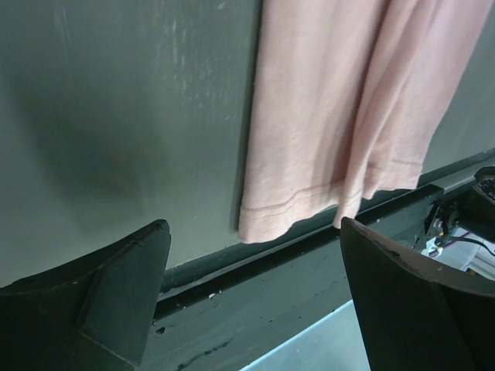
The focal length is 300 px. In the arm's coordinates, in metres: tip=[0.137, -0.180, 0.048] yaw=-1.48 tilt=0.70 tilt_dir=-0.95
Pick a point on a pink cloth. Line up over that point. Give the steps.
Pink cloth: pixel (358, 76)
Where the gripper would land: (214, 191)
Error right in the image ≈ 0.104 m
Error up in the image ≈ 0.054 m
Image right, in the arm's axes = (cos(yaw), sin(yaw)) = (cos(-1.48), sin(-1.48)) = (0.091, -0.996)
Image up, in the arm's axes = (-sin(yaw), cos(yaw)) = (0.996, 0.091)
Move = error right · image right + error up · image up = 0.104 · (0.091, -0.996) + 0.054 · (0.996, 0.091) = (0.063, -0.099) m
Target = tip + move = (0.137, -0.180) + (0.063, -0.099) = (0.200, -0.279) m
Distance to move = √(0.063² + (-0.099)²) = 0.117 m
Lined up before moving (within 0.02 m)? 0.117 ≥ 0.02, so no
